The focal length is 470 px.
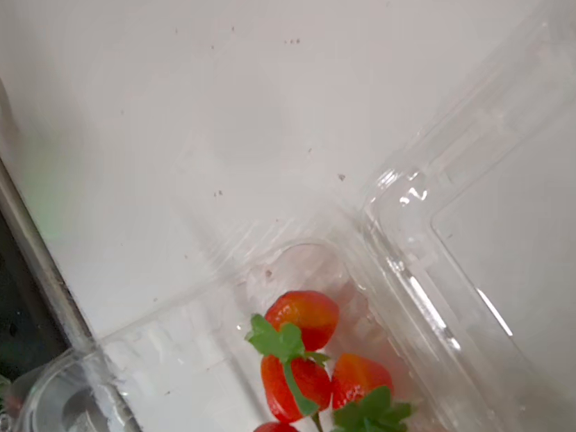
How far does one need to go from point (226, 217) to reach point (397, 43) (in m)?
0.088

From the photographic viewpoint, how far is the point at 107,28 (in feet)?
0.788

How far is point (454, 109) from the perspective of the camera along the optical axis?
15.8 centimetres

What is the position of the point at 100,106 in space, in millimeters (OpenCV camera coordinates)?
(-90, -48, 236)

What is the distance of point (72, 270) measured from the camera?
232mm

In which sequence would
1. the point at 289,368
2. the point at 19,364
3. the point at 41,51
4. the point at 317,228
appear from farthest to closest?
the point at 41,51 → the point at 19,364 → the point at 317,228 → the point at 289,368

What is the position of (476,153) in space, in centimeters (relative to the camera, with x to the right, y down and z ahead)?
(6.1, -1.8, 15.2)

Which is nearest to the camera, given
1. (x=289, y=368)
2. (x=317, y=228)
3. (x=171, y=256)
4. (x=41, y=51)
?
(x=289, y=368)

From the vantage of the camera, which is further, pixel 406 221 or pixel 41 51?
pixel 41 51

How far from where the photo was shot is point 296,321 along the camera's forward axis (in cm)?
14.9

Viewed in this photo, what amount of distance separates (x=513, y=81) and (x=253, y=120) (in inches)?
3.74

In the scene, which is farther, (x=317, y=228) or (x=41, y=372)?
(x=41, y=372)

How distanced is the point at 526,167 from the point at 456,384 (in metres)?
0.067

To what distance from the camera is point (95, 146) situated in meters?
0.234

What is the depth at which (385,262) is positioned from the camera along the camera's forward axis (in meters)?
0.160

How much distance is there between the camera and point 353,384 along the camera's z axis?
139mm

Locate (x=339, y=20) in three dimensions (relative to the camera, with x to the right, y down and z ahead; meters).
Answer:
(0.020, -0.066, 0.182)

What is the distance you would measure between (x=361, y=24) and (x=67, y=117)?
154 millimetres

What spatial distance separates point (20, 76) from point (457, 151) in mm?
234

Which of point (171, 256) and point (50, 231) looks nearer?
point (171, 256)

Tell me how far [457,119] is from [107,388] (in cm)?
18.2

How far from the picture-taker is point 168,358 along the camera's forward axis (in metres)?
0.198

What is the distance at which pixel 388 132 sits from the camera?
0.167m
